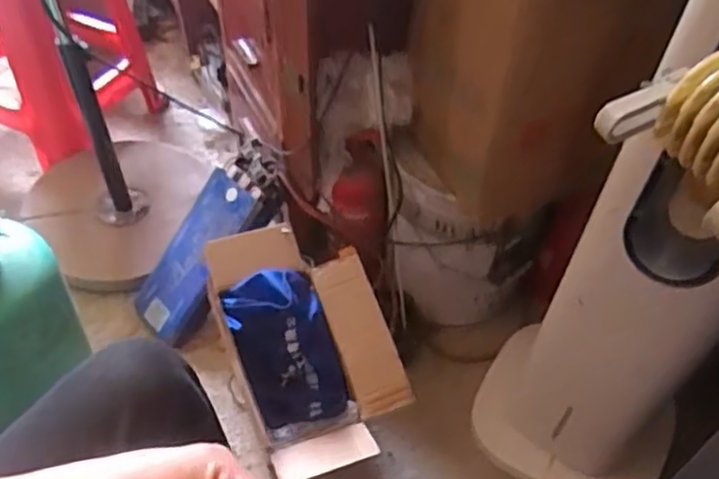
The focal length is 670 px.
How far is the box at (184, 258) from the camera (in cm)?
125.4
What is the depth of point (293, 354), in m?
0.991
